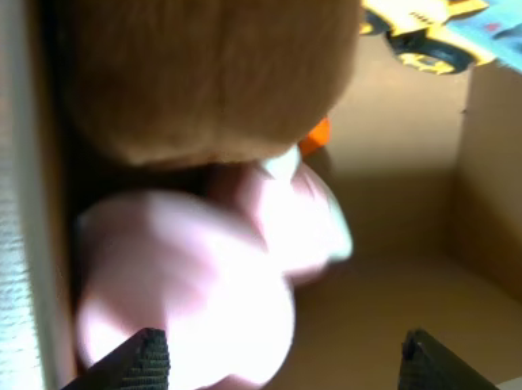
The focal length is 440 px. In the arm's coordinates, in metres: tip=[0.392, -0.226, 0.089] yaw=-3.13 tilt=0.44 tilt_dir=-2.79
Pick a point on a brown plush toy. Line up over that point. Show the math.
Brown plush toy: pixel (210, 34)
Going straight down, the gripper lands at: (244, 313)
Gap right in the picture ≈ -0.006 m
Gap up in the picture ≈ 0.065 m
Picture right, in the arm's axes = (cos(yaw), sin(yaw)) = (cos(-3.13), sin(-3.13)) = (-1.000, -0.012)
Picture up, in the arm's axes = (-sin(yaw), cos(yaw)) = (0.012, -1.000)
Move = gap right * picture right + gap up * picture up = -0.006 * (-1.000, -0.012) + 0.065 * (0.012, -1.000) = (0.007, -0.065) m
New position = tip + move = (0.392, -0.226) + (0.007, -0.065) = (0.399, -0.291) m
Length of the move = sqrt(0.007^2 + (-0.065)^2) = 0.065 m
Lined up before moving (within 0.02 m)? 0.065 >= 0.02, so no
